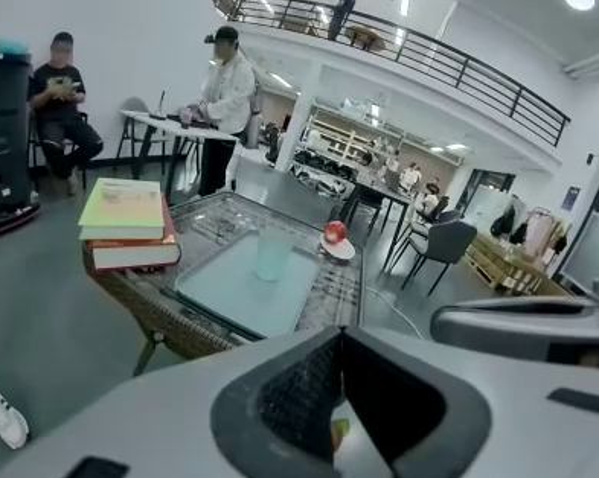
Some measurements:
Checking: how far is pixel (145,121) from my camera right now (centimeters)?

approximately 136.9 cm

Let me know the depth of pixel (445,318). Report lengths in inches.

approximately 4.1 in

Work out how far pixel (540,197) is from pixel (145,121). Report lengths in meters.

approximately 6.170 m

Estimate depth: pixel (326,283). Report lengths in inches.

approximately 23.8 in

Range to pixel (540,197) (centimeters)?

approximately 310.9 cm

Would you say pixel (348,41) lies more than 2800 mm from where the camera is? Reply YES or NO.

YES

